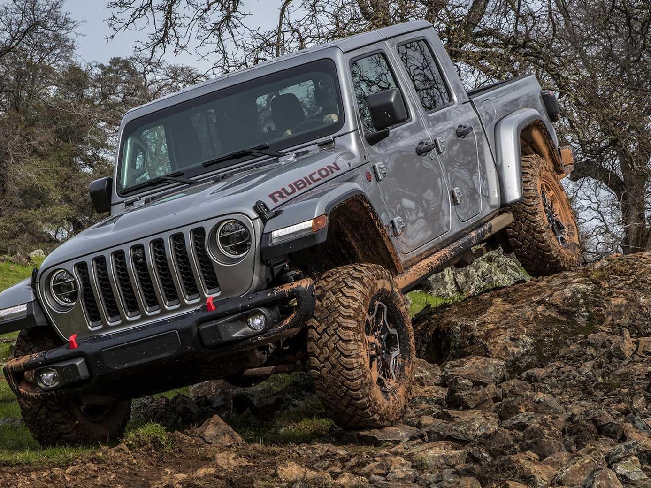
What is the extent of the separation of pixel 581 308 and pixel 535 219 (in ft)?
3.00

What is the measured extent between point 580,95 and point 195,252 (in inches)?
382

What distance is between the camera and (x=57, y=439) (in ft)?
18.2

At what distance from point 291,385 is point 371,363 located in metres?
2.00

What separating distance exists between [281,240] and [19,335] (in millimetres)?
1924

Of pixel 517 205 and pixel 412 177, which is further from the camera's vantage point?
pixel 517 205

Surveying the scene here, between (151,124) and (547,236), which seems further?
(547,236)

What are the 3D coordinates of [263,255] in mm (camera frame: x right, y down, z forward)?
(-327, 58, 4675)

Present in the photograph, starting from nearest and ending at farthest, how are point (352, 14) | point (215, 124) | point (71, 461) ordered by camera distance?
point (71, 461) → point (215, 124) → point (352, 14)

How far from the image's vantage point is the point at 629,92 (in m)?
13.9

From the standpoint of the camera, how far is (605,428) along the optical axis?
4.64m

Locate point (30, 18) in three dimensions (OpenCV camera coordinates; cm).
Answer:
(-1058, -810, 3152)

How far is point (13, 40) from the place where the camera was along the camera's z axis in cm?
3169

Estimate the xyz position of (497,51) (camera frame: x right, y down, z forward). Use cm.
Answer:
(252, -283, 1313)

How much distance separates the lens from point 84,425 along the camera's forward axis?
5652 mm

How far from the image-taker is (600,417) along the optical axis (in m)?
4.73

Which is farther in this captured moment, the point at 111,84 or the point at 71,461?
the point at 111,84

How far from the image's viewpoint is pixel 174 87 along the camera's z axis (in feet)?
47.4

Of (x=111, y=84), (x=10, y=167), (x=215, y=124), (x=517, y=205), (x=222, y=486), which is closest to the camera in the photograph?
(x=222, y=486)

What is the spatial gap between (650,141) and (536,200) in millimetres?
6753

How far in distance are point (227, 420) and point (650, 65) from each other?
10672 millimetres

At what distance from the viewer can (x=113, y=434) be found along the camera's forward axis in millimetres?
6000

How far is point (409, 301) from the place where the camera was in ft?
19.7
